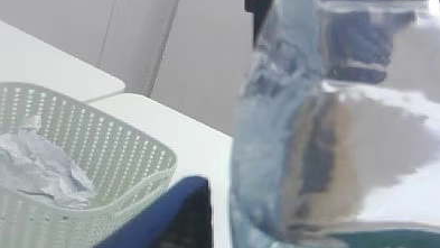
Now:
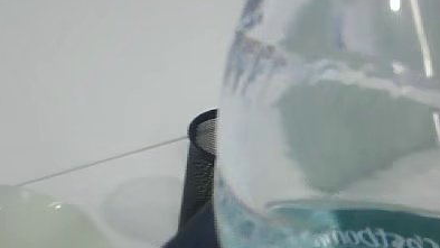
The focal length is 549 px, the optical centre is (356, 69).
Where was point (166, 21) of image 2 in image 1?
out of view
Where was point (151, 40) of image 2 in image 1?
out of view
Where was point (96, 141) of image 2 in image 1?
out of view
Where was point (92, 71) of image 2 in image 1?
out of view
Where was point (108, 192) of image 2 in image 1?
out of view
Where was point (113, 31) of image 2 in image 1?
out of view
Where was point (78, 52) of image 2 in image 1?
out of view
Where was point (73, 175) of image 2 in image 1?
out of view
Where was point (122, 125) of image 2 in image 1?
out of view
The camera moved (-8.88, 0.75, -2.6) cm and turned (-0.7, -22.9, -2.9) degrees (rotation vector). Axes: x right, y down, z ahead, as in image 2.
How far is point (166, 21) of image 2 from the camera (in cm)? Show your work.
In image 1: out of view, so can't triangulate
Estimated depth ~ 87.2 cm
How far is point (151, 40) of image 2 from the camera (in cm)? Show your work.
In image 1: out of view, so can't triangulate
Estimated depth ~ 80.1 cm
